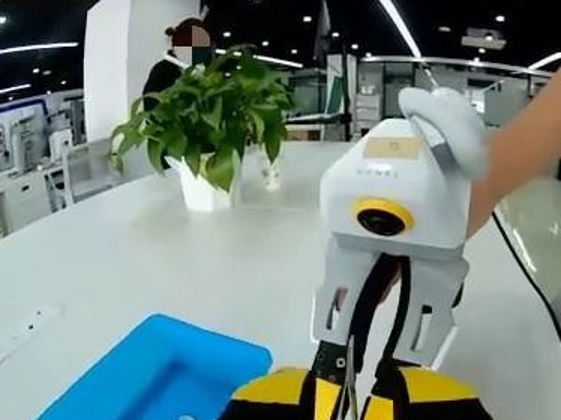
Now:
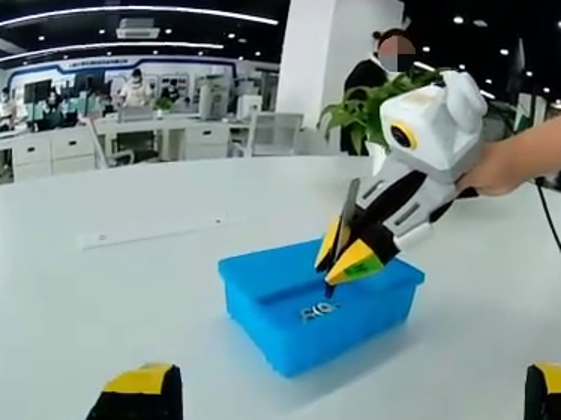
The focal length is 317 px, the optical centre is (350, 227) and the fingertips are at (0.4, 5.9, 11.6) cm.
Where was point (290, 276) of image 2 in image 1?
[125, 393]
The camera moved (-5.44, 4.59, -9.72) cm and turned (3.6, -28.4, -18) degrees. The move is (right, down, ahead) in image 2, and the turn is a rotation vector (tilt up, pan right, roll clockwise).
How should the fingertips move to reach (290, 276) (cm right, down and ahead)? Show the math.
Same point in image 1: (125, 393)
Lens distortion: too large to triangulate
Depth ≈ 33.3 cm
Right of the camera ≈ -6.5 cm
Down from the camera ≈ 5.3 cm
From the fingertips = (right, down, depth) - fingertips = (-6.5, 5.3, 33.3) - (0.4, 5.9, 11.6) = (-6.9, -0.6, 21.7) cm
Between the fingers? no
